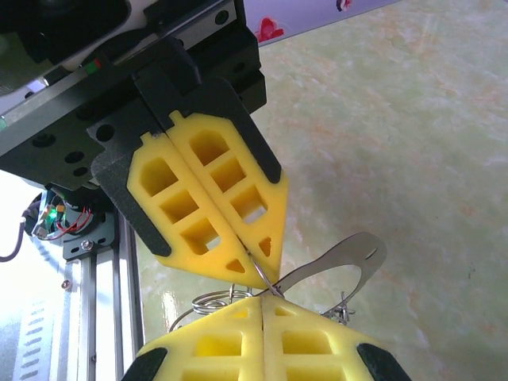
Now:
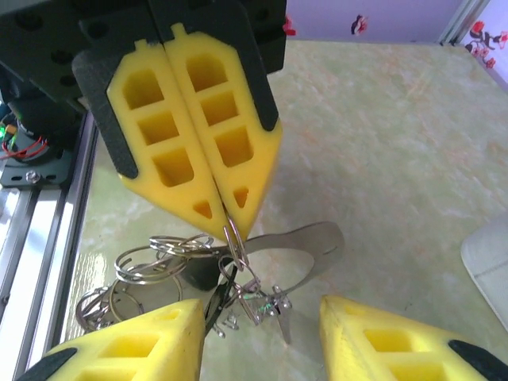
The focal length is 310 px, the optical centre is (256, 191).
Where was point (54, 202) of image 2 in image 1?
[110, 261]
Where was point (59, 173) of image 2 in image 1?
[107, 235]
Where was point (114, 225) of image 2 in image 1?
[165, 268]
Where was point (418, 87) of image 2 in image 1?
[422, 41]
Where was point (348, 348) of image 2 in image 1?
on the gripper
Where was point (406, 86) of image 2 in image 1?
[409, 45]
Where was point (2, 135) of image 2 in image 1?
[55, 215]
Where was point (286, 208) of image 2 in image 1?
[317, 207]
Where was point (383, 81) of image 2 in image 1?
[383, 48]
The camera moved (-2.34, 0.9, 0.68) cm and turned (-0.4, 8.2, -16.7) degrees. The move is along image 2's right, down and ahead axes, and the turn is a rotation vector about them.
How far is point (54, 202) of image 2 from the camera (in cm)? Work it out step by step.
In image 1: (110, 261)
Lens distortion: small
Without the rotation = (110, 261) rotated by (0.4, -8.2, 16.7) degrees = (37, 209)
Disparity in x = 37 - 54 = -17 px
Pixels from centre = 37 - 256 = -219 px
Depth = (focal length · move right - pixels from centre · move ahead) / disparity = (310 · (-2.34) - (-219) · 0.68) / (-17) = (-725.4 - (-148.92)) / (-17) = -576.48 / (-17) = 33.9 cm
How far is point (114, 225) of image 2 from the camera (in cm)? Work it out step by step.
In image 1: (165, 268)
Lens distortion: small
Without the rotation = (165, 268) rotated by (0.4, -8.2, 16.7) degrees = (96, 232)
Disparity in x = 96 - 114 = -18 px
Pixels from centre = 96 - 256 = -160 px
Depth = (focal length · move right - pixels from centre · move ahead) / disparity = (310 · (-2.34) - (-160) · 0.68) / (-18) = (-725.4 - (-108.8)) / (-18) = -616.6 / (-18) = 34.3 cm
